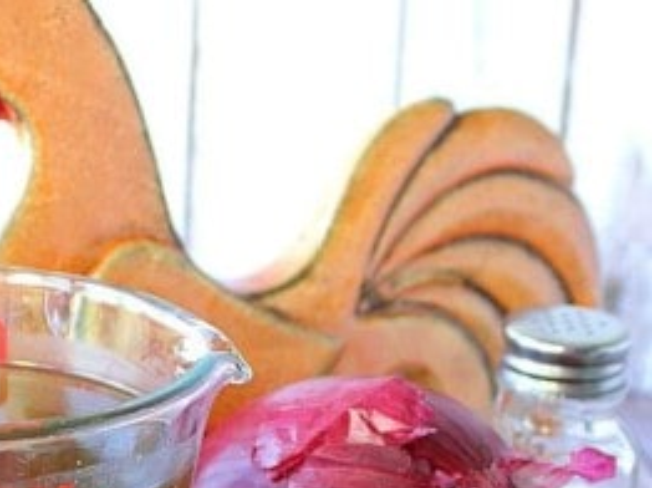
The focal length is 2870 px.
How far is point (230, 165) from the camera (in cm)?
94.1
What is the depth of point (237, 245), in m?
0.959
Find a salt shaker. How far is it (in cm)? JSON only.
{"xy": [573, 417], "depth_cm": 81.8}
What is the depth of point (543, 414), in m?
0.821
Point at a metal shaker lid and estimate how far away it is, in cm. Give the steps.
Location: (568, 349)
Endpoints: (506, 337), (625, 362)
Apparent size = √((625 − 506)² + (362 − 337)²) = 122 px
Real size ≈ 3.4 cm
Distance from the camera = focal length × real size ÷ apparent size = 2870 × 3.4 ÷ 122 = 80.0 cm
